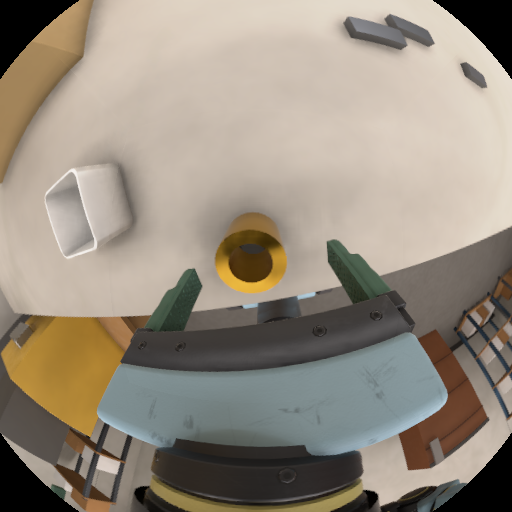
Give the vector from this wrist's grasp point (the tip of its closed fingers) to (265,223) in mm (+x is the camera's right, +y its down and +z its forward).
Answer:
(3, -33, -11)

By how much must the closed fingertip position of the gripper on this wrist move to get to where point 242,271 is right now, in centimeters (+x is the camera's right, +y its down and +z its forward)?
(-1.5, 0.5, -0.1)

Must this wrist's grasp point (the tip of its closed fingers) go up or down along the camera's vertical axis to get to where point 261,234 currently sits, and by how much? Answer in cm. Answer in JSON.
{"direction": "up", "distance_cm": 2.2}

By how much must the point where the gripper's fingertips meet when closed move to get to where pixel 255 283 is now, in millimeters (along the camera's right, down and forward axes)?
(-4, 13, -12)

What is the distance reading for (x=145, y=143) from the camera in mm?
135

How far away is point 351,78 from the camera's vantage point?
101mm

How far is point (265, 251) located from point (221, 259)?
5.7cm

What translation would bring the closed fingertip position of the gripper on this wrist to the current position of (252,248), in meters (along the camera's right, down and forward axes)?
(-0.007, -0.015, 0.030)

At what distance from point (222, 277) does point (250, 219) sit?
4.9 cm

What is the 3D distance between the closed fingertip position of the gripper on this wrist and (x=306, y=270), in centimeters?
6.4

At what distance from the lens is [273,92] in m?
0.116

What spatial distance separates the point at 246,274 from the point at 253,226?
42 mm

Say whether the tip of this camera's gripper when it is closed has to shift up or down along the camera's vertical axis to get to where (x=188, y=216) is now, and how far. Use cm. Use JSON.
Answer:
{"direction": "up", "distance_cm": 4.5}

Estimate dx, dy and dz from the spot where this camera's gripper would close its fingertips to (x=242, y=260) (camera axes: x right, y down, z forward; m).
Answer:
(-0.016, -0.004, 0.014)

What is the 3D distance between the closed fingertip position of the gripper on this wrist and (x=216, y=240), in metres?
0.055

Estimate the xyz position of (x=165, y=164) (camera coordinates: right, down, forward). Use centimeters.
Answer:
(-8.4, -8.5, 14.6)

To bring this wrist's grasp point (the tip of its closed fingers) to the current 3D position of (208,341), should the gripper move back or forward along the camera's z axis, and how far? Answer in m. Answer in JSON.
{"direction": "back", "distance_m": 0.091}

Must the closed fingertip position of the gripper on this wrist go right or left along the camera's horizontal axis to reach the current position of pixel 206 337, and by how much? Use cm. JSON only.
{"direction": "left", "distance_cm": 2.2}

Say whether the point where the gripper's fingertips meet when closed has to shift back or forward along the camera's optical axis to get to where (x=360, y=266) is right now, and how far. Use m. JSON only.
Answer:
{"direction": "back", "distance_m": 0.054}

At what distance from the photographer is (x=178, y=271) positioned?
0.197 metres
